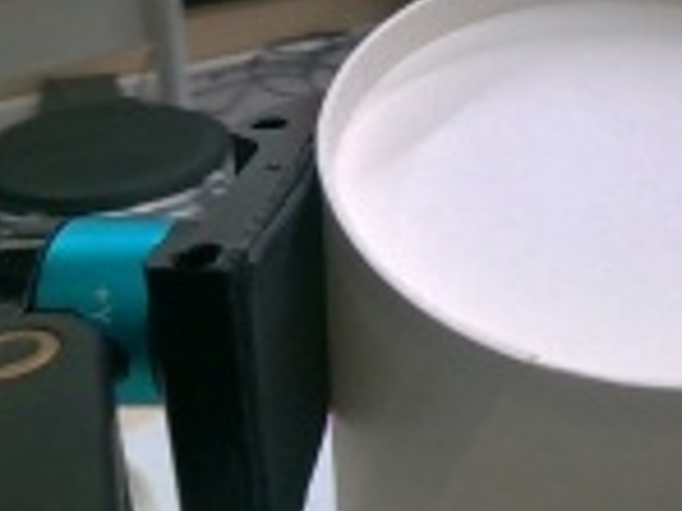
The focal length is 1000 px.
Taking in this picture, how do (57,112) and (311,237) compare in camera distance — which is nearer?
(311,237)

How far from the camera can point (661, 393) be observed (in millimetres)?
64

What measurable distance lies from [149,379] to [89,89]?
6.668 feet

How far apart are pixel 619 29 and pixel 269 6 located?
2.795 meters

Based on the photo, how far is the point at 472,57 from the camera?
0.093m

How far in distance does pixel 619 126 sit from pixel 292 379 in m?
0.035

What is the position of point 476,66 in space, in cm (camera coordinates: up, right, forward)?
(1.8, 1.3, 9.2)

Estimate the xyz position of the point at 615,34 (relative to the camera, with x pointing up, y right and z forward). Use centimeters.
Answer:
(2.1, 2.7, 9.3)

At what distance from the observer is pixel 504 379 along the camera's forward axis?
2.69 inches

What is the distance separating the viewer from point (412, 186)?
0.082 meters

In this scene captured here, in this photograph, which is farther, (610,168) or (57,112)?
(57,112)

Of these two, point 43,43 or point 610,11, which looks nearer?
point 610,11

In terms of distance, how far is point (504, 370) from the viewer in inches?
2.67

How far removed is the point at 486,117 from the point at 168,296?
1.21 inches

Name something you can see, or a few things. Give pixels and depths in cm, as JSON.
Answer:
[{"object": "cup", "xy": [642, 342], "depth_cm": 7.0}]

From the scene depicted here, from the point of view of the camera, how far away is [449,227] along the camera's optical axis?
7.9 cm

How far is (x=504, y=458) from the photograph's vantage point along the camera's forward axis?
0.072m

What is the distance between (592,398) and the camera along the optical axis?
0.066 m
